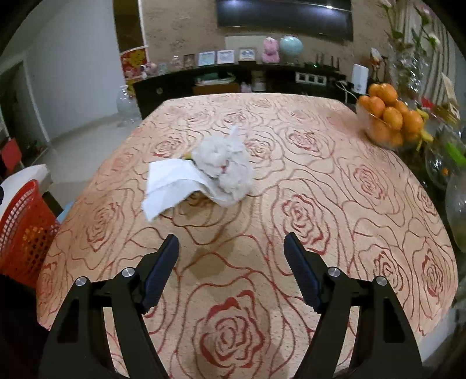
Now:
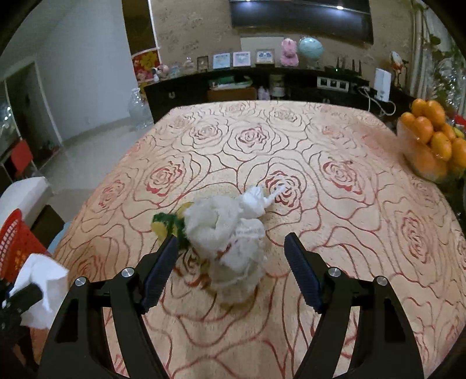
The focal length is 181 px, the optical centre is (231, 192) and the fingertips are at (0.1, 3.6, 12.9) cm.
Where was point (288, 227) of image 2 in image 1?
[260, 169]
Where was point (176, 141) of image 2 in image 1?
[173, 124]
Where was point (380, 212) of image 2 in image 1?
[334, 163]
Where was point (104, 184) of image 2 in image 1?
[114, 156]
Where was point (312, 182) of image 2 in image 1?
[279, 145]
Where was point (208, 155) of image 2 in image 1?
[200, 131]
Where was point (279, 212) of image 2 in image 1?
[253, 161]
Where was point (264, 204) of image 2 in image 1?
[242, 157]
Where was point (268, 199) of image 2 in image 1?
[246, 154]
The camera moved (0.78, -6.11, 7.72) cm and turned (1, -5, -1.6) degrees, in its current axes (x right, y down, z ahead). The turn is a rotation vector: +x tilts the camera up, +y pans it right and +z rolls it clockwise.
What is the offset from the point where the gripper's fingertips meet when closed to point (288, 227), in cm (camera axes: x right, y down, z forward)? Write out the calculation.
Match in image 1: (260, 169)
Lens distortion: small
With the camera's turn undone = (260, 169) rotated by (-1, 5, 1.6) degrees = (277, 173)
Disparity in y = 173 - 227 = -54 px
Pixels from centre = 173 - 192 = -19 px
Depth = (focal length × move down - pixels from centre × move ahead) / disparity = (181 × (-6.11) - (-19) × 7.72) / (-54) = (-1105.91 - (-146.68)) / (-54) = -959.23 / (-54) = 17.8 cm
Right of the camera ≈ 5.9 cm
Down from the camera ≈ 3.7 cm
From the fingertips = (right, down, depth) - fingertips = (5.9, 3.7, 17.8) - (0.1, 3.6, 12.9) = (5.8, 0.1, 4.9) cm
Between the fingers? no
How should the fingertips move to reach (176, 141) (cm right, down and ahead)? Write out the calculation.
Match in image 1: (173, 124)
Lens distortion: too large to triangulate
Estimated depth ≈ 33.3 cm
Right of the camera ≈ -10.7 cm
Down from the camera ≈ -9.9 cm
From the fingertips = (right, down, depth) - fingertips = (-10.7, -9.9, 33.3) - (0.1, 3.6, 12.9) = (-10.8, -13.5, 20.4) cm
Between the fingers? no
